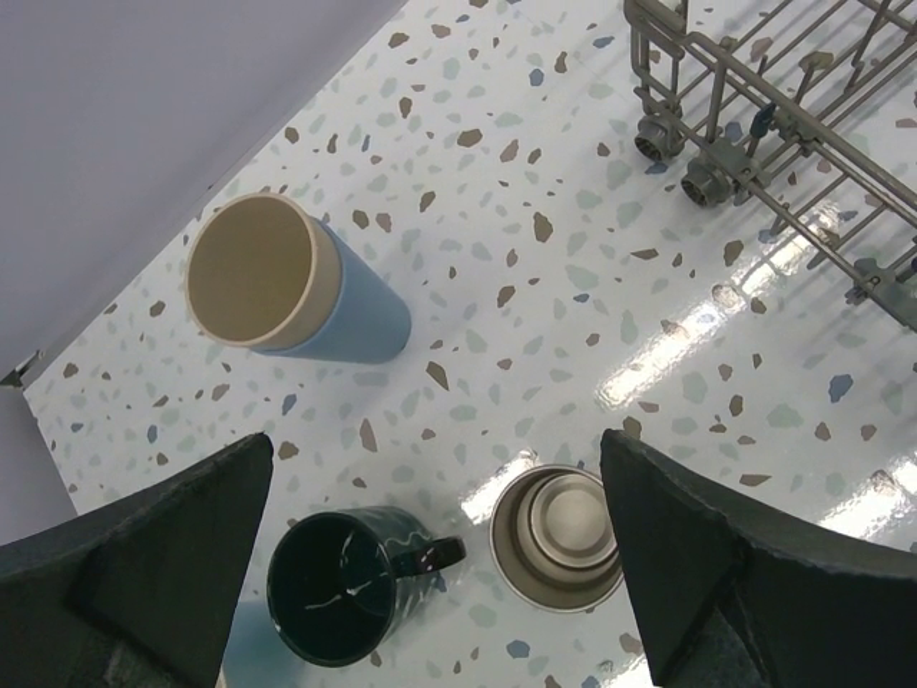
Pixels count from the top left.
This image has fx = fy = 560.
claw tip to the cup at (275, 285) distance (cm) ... 26.0
